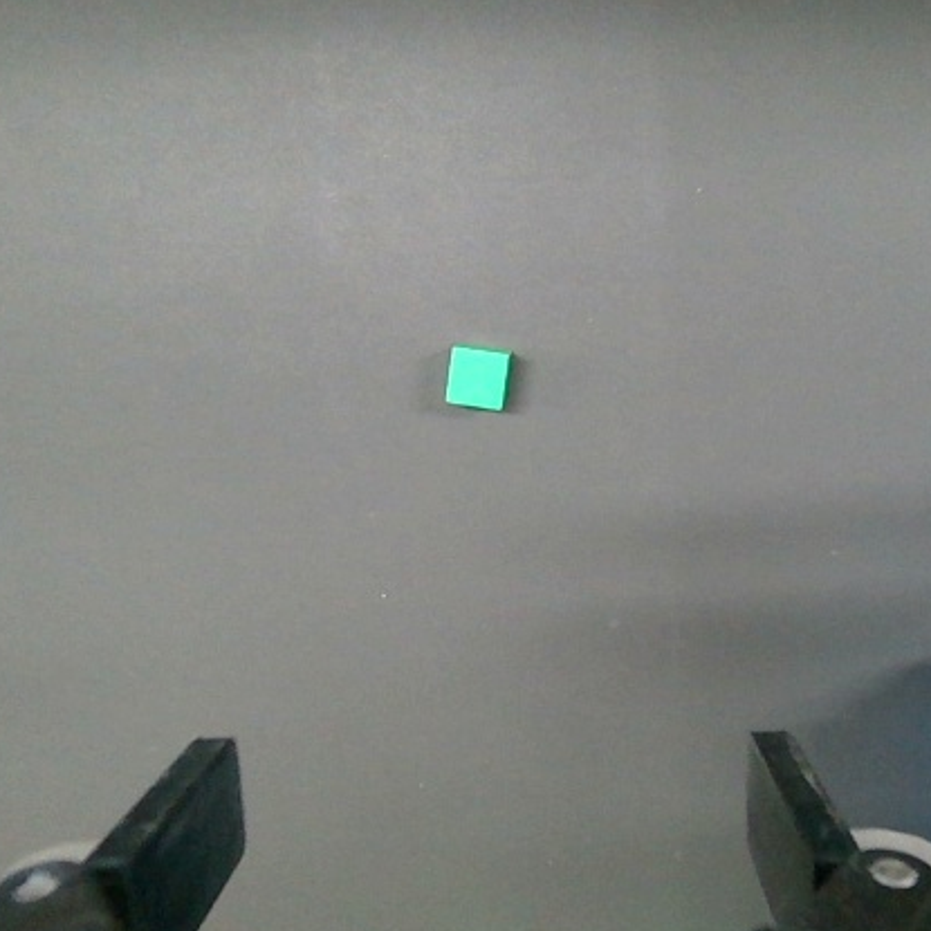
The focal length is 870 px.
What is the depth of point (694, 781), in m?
0.622
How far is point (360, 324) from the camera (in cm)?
56.6
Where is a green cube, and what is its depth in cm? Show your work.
Location: (478, 378)
Opposite edges: (474, 406), (482, 348)
Apparent span = sqrt((482 - 474)**2 + (406 - 348)**2) = 59 px
Actual span ~ 3.7 cm
Depth = focal length * actual span / apparent span = 870 * 3.7 / 59 = 54.6 cm
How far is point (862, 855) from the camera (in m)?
0.112
